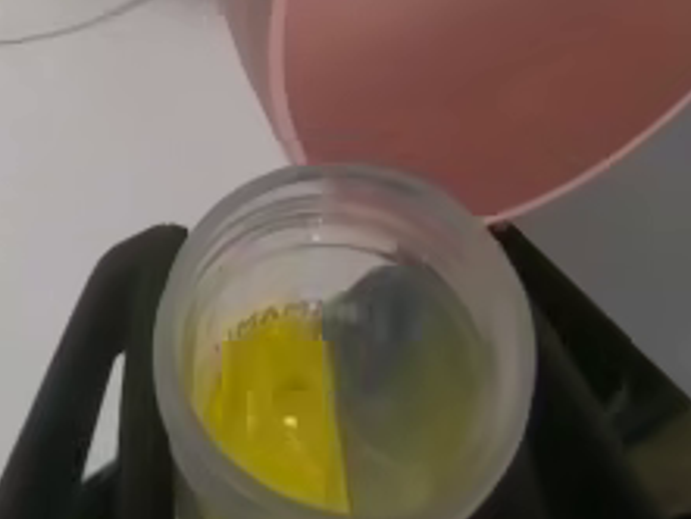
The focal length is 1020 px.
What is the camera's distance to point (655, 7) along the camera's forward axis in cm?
26.7

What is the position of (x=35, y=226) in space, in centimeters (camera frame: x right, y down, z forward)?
(-8.4, -0.9, 26.8)

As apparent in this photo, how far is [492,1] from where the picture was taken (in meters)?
0.272

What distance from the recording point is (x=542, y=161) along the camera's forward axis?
260 millimetres

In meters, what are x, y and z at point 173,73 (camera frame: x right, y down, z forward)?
(-0.045, -0.047, 0.259)

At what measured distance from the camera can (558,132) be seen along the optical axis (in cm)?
26.3

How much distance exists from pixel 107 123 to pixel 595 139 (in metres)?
0.122

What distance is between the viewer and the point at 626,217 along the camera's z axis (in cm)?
56.7

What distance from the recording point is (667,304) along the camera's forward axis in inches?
22.31

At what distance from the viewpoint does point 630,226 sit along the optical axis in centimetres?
56.7

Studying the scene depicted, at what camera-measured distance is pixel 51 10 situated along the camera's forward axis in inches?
8.90

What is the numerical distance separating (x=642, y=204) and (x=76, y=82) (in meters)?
0.371

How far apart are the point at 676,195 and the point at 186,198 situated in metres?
0.303

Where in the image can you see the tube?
(323, 445)
